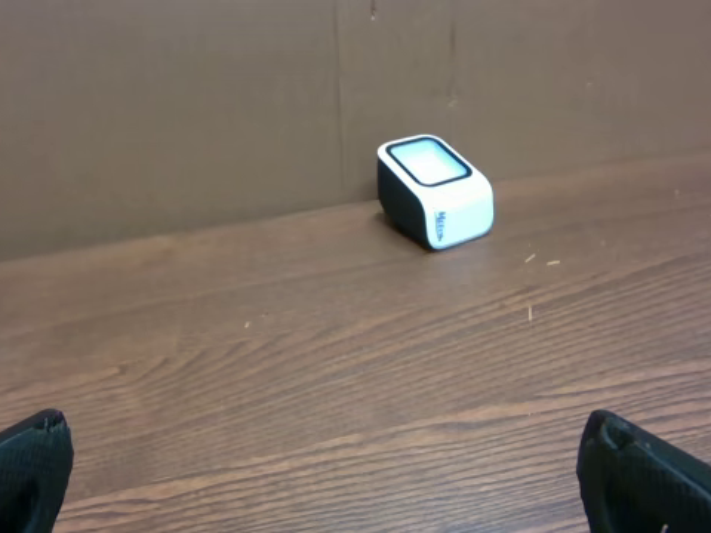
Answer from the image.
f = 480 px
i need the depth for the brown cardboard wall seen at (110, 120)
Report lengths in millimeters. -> 533 mm
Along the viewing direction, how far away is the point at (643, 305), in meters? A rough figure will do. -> 0.42 m
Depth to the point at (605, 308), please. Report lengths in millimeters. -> 419 mm
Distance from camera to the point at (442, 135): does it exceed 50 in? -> no
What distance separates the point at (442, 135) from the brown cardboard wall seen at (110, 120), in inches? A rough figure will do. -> 16 in
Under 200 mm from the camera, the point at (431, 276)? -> no
